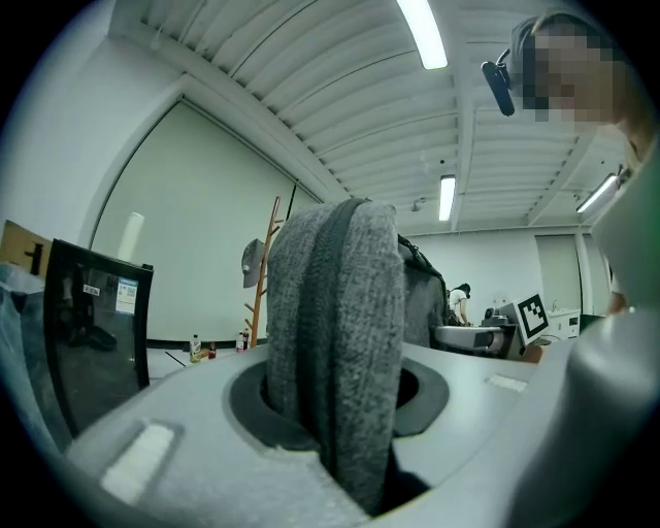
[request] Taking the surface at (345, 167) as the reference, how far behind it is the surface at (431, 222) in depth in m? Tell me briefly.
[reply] The surface at (431, 222) sits 1.05 m further back.
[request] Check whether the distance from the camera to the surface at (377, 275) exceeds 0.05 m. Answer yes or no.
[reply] yes
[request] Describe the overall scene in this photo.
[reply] This is a fisheye view of an indoor room with white walls, a ribbed white ceiling and long bright lights. A grey fabric item with a dark zipper strip stands upright close to the camera, with a grey and black gripper around its base. A person with a blurred face is at the upper right, and another person in a white top is farther back in the room.
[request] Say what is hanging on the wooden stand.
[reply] A grey cap is hanging on the wooden stand.
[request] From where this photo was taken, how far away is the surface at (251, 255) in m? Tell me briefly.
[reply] It's roughly 0.84 m from the lens.
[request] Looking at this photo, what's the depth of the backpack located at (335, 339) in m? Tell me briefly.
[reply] It's about 0.06 m away.
